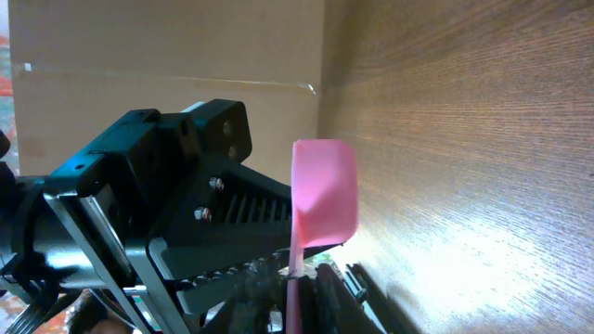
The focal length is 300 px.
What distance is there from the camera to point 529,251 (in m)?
0.208

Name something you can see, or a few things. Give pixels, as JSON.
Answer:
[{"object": "pink scoop", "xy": [325, 194]}]

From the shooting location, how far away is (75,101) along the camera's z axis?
735mm

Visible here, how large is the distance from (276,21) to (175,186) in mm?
741

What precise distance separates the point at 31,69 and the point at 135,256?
2.876ft

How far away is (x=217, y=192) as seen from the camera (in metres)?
0.135

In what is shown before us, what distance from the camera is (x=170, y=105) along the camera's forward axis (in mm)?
766

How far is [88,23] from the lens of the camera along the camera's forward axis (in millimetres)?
716

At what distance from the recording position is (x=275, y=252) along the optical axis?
0.120 metres

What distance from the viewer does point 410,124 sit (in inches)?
14.32

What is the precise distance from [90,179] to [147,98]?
0.747 metres

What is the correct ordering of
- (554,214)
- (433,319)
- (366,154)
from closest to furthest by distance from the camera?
(554,214)
(433,319)
(366,154)

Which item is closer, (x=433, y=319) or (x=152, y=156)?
(x=152, y=156)

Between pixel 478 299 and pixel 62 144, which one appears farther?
pixel 62 144

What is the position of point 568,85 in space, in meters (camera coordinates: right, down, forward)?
(0.170, -0.050, 0.185)

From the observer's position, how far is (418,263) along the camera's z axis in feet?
1.126

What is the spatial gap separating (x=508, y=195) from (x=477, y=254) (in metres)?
0.061

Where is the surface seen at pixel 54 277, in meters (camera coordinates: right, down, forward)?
(-0.103, 0.048, 0.127)
